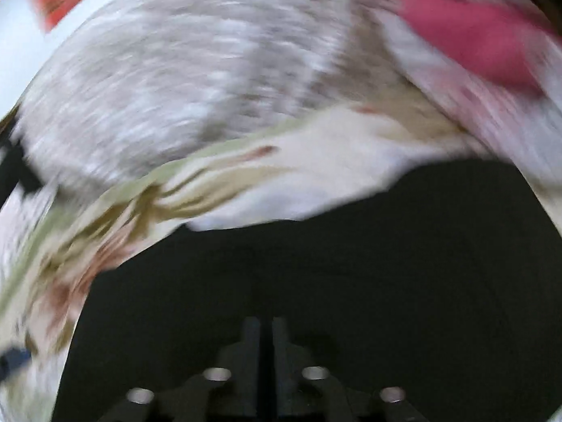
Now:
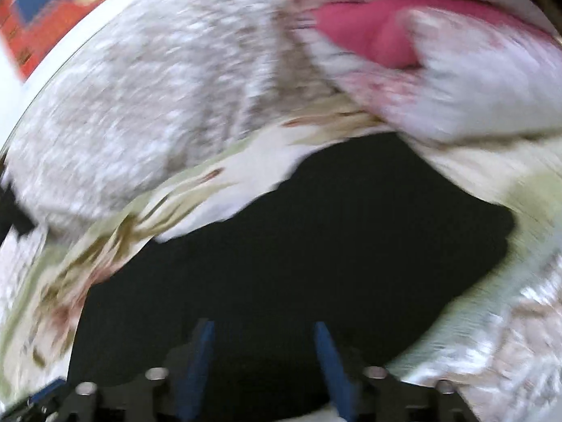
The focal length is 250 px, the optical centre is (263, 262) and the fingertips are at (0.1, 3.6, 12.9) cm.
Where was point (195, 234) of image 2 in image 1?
[249, 230]
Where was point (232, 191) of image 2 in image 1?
[294, 180]
